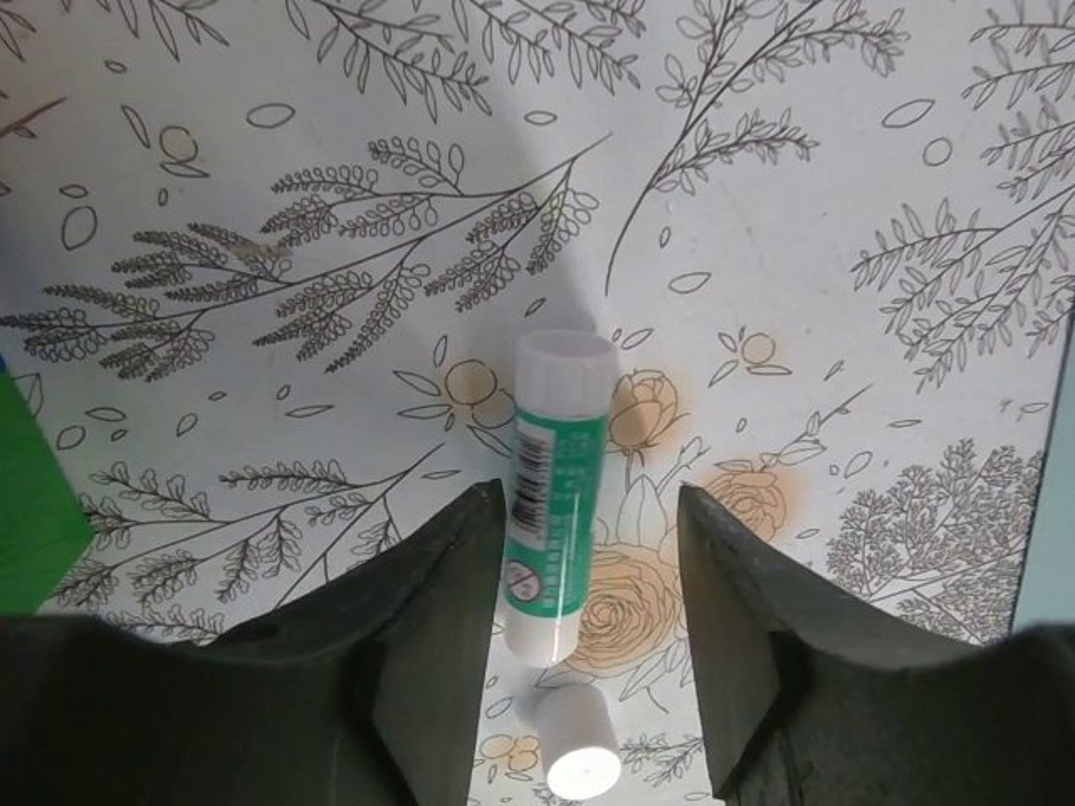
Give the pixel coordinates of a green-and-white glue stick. x=553, y=479
